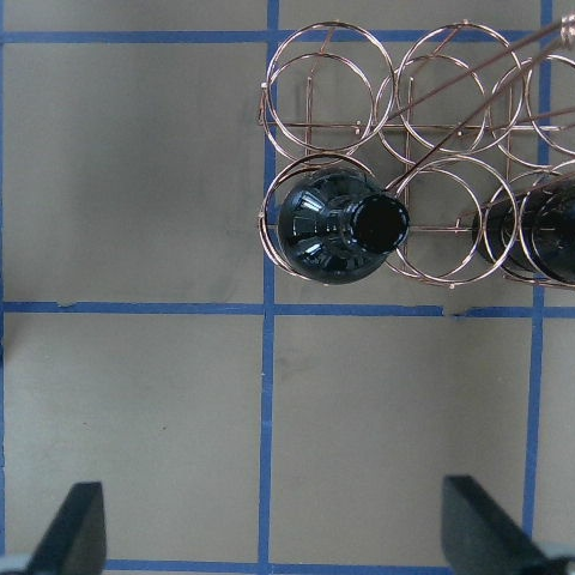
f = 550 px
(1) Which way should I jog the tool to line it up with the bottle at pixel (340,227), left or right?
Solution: Going by the photo, right.
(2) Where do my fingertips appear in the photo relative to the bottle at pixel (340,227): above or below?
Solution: In the photo, the fingertips are below the bottle at pixel (340,227).
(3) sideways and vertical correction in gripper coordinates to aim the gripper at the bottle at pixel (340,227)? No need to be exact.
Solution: You'd move 4 centimetres right and 8 centimetres up.
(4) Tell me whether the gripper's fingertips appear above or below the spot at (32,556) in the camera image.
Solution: In the camera image, the gripper's fingertips are above the spot at (32,556).
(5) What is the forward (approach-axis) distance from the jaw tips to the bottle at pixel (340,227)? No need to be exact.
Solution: Estimated 10 centimetres.
